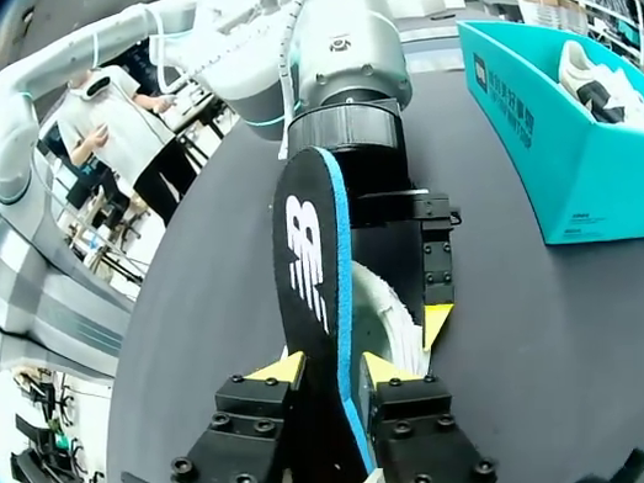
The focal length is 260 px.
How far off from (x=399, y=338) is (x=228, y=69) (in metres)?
0.280

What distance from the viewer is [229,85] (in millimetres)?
221

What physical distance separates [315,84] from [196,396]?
0.346 metres

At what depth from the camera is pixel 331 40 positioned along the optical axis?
15.8 centimetres

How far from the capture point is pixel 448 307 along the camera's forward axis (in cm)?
15.6

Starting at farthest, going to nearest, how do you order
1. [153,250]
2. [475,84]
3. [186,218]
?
[153,250] > [186,218] > [475,84]

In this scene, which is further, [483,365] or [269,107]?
[269,107]

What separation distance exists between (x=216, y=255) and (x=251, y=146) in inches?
12.14

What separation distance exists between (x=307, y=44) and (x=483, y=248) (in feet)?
0.789

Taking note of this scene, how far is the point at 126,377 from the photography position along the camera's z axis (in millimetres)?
320

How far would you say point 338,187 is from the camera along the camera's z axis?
0.093 meters

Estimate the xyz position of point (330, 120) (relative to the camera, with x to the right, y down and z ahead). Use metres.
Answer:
(0.004, -0.058, 0.115)

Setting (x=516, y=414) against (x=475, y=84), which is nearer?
(x=516, y=414)

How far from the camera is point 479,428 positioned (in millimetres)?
127

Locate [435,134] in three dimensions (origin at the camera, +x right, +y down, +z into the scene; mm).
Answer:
(161, -157, 327)

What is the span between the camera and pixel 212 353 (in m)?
0.272

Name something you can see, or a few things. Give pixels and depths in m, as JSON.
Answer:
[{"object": "insole", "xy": [313, 264], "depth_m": 0.104}]

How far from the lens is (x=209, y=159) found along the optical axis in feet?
2.141
